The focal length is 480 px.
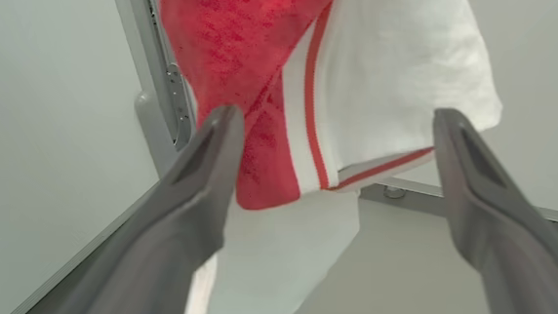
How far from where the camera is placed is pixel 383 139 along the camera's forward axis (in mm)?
150

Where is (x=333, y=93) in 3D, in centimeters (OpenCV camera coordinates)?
(1.7, -2.0, 14.8)

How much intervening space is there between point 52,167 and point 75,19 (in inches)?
7.92

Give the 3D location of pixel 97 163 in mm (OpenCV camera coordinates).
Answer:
(-266, 7, 737)

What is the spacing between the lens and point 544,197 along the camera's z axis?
67.7 centimetres

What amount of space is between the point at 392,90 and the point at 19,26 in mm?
573

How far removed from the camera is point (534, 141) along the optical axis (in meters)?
0.64

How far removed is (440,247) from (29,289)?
592 mm

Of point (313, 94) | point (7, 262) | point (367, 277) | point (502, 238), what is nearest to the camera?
point (502, 238)

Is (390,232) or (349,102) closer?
(349,102)

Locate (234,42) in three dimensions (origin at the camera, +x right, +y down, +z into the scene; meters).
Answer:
(-0.012, -0.030, 0.126)

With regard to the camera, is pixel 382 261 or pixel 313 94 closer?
pixel 313 94

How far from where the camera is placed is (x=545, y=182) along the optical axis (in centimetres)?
66.4

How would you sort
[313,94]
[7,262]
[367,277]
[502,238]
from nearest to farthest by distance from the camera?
[502,238] → [313,94] → [7,262] → [367,277]

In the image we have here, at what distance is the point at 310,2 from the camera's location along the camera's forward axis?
0.12 m

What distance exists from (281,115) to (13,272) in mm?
644

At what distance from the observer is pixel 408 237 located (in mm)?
796

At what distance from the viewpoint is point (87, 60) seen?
0.68 metres

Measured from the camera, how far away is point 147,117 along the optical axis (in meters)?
0.78

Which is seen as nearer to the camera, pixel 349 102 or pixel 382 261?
pixel 349 102

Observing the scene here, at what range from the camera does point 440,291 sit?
2.314 ft

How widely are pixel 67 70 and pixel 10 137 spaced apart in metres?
0.11

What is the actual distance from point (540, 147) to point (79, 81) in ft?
2.12
